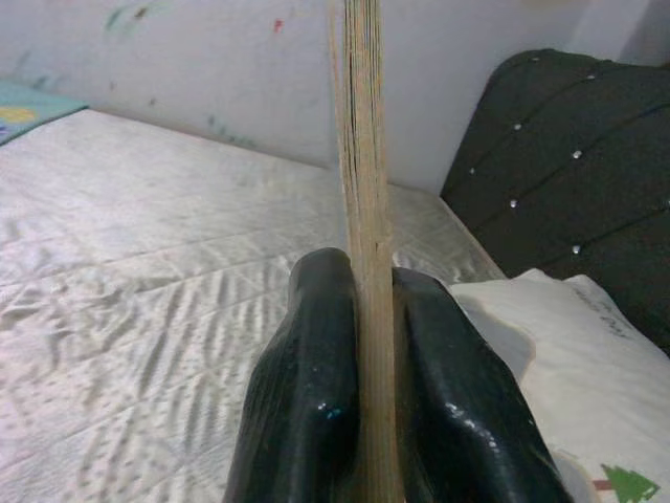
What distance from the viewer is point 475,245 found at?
1.232 m

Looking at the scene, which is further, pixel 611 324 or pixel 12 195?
pixel 12 195

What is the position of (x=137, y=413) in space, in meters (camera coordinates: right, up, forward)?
(-0.230, -0.185, 0.482)

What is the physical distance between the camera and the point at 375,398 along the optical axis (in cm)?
7.1

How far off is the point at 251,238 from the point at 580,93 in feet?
2.719

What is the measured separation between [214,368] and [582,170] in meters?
0.857

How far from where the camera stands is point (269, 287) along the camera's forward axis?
766mm

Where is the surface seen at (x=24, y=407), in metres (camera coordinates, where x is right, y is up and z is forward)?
(-0.335, -0.166, 0.452)

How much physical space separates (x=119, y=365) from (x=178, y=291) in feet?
0.556

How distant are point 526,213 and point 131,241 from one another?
0.907 meters

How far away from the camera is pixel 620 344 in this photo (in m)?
0.618

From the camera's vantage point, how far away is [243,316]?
0.677m

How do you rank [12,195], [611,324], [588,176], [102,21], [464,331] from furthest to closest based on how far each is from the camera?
[102,21], [588,176], [12,195], [611,324], [464,331]

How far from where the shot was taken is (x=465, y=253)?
1.164m

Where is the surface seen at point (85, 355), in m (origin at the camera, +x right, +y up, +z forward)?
(-0.316, -0.131, 0.527)

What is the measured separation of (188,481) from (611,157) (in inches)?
36.86

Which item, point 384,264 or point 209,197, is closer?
point 384,264

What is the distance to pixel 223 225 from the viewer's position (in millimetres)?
905

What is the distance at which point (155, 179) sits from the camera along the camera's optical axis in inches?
39.16

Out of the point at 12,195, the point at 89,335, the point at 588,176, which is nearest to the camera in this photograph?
the point at 89,335

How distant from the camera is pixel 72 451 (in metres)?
0.428

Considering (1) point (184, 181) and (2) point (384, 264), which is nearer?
(2) point (384, 264)

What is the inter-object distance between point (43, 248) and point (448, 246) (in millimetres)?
919
